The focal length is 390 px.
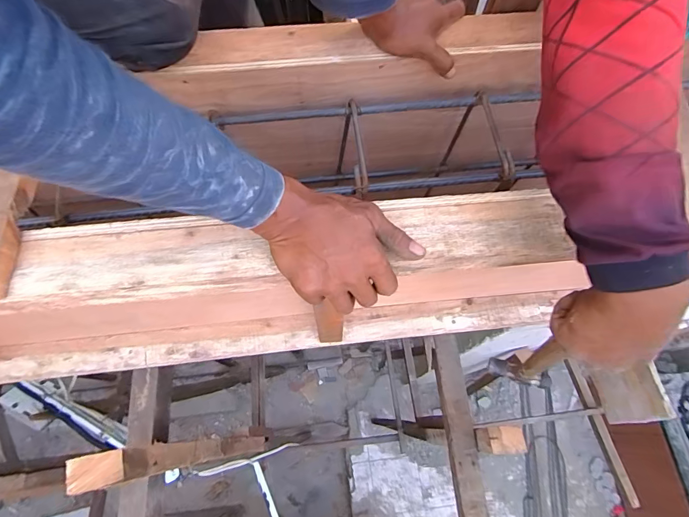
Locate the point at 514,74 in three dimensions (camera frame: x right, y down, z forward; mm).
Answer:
(231, -249, 531)

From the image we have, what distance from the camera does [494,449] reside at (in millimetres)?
628

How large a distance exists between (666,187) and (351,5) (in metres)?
0.34

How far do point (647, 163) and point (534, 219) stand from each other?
131 mm

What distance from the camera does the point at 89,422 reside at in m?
1.34

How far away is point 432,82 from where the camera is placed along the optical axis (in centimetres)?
52.3

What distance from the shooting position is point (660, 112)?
259 mm

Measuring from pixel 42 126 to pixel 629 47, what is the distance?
1.177 feet

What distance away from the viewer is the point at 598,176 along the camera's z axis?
0.27 meters

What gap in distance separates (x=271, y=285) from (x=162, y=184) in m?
0.15

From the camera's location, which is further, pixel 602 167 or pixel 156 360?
pixel 156 360

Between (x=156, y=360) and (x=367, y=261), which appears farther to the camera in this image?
(x=156, y=360)

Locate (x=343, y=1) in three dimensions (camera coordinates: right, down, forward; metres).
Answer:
(-0.001, -0.276, 0.420)

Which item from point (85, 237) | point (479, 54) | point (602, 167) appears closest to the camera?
point (602, 167)

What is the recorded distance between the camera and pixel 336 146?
2.028 ft

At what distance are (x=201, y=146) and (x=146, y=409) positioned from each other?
60.9 centimetres

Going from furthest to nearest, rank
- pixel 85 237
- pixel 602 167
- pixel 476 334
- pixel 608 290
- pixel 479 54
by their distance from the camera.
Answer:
pixel 476 334 → pixel 479 54 → pixel 85 237 → pixel 608 290 → pixel 602 167

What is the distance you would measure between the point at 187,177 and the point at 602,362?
0.36 metres

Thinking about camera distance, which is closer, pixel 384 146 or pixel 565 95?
pixel 565 95

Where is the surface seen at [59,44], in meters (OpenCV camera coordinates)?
(-0.158, -0.118, 0.216)

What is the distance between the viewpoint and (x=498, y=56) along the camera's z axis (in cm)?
51.3

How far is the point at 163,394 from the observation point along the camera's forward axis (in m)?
0.75

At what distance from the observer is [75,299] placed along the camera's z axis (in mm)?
365
